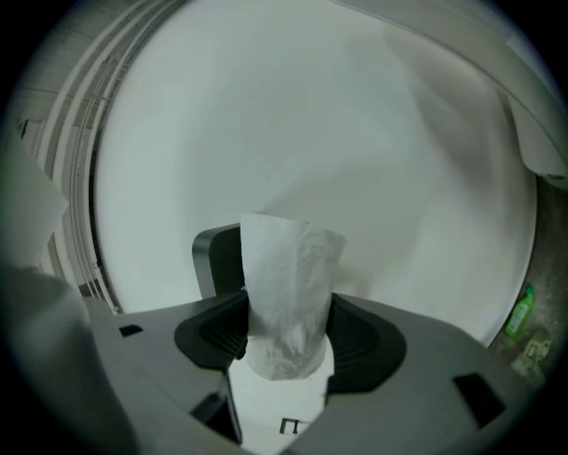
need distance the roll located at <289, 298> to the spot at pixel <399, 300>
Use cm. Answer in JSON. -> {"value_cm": 23.2}
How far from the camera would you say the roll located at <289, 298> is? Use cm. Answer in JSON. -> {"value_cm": 7.2}
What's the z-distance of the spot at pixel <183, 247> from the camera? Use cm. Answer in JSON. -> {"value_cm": 22.7}
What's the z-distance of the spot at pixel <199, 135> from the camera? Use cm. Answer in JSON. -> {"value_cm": 19.6}
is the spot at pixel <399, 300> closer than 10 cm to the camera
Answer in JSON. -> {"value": false}
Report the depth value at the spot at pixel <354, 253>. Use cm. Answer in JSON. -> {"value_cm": 17.6}
